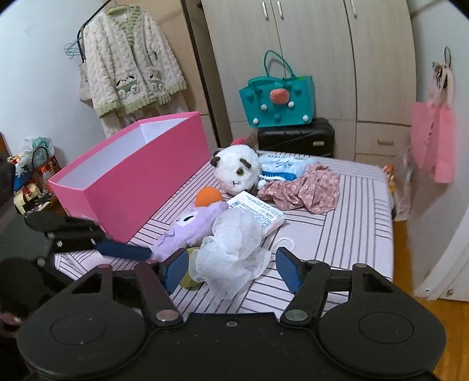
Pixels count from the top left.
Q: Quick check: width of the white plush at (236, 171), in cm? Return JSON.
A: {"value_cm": 7.0}
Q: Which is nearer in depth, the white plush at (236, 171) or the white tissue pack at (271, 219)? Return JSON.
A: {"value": "white tissue pack"}
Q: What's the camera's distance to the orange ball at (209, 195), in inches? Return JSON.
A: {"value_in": 12.2}
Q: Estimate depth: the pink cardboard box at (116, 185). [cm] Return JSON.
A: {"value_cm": 27.7}
